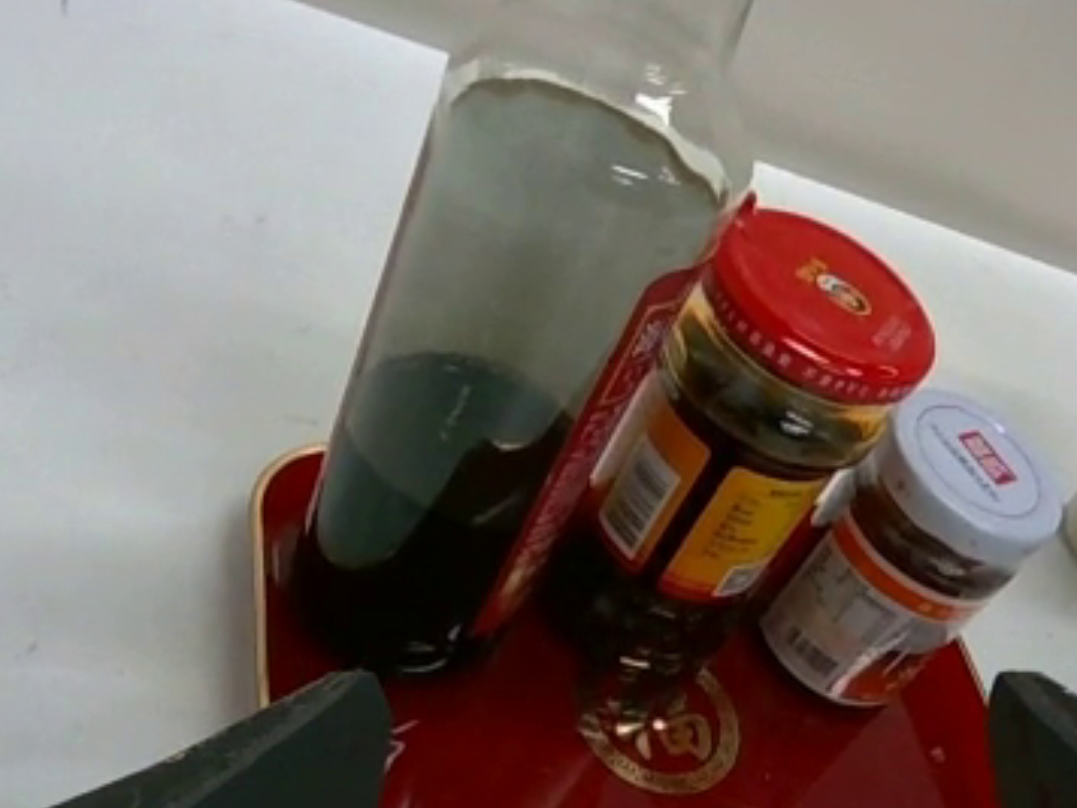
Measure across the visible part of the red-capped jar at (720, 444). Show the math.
Actual size ≈ 14.2 cm
Edges: (574, 643), (866, 249)
Size in pixels = √((866 − 574)² + (643 − 249)²) = 490 px
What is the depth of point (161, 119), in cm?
43.9
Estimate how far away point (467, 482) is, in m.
0.270
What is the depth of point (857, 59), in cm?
63.1
